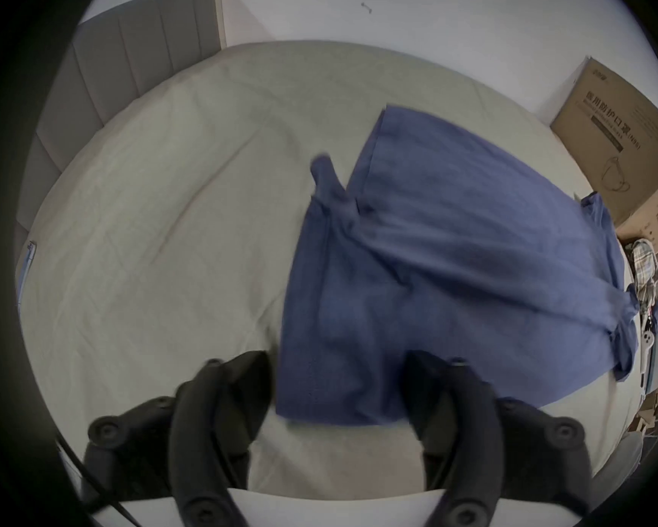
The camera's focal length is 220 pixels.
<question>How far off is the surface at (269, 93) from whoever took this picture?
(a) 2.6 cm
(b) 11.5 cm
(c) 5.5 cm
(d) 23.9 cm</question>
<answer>d</answer>
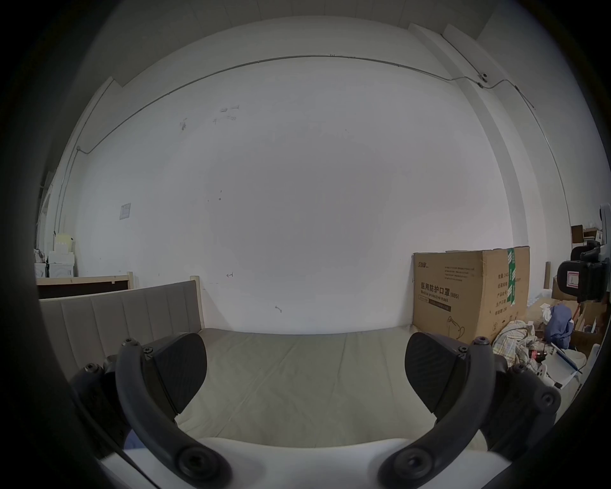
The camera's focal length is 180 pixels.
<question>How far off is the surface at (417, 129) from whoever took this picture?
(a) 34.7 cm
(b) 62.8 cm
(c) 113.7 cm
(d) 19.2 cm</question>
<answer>c</answer>
